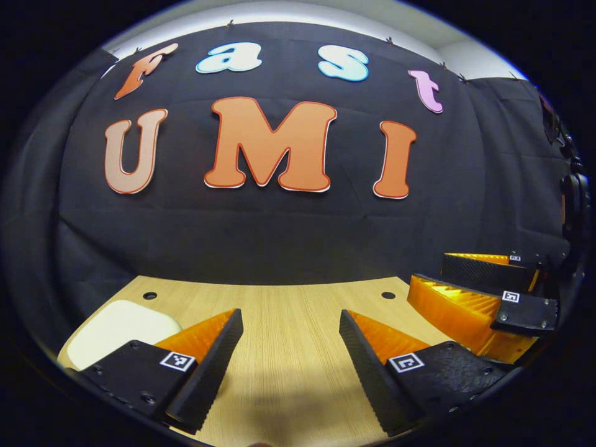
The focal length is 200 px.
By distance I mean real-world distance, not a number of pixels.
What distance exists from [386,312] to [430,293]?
2.046 feet

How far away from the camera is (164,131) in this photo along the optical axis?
0.457 metres

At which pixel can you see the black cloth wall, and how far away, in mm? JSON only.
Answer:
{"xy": [281, 236], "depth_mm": 655}

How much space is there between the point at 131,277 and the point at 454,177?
1543 mm

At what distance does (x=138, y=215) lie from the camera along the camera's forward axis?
0.530 meters

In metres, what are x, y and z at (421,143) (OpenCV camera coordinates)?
(0.486, -0.358, 0.613)

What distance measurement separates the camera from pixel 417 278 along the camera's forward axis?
119 millimetres

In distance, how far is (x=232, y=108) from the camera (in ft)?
1.556

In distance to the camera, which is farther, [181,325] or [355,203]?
[355,203]

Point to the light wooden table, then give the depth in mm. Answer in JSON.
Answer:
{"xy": [288, 372], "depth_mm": 345}

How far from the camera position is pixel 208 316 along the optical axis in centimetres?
53.4

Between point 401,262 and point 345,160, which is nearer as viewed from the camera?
point 345,160

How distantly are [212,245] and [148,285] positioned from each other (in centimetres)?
38.9

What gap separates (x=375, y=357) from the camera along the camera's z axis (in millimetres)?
75

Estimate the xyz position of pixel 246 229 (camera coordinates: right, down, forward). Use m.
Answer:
(-0.167, 0.021, 0.625)

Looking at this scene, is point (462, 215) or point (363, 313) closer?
point (363, 313)

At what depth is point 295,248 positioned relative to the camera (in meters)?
0.680

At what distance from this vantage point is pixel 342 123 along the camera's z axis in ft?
1.805

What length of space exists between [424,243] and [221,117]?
98.7 centimetres
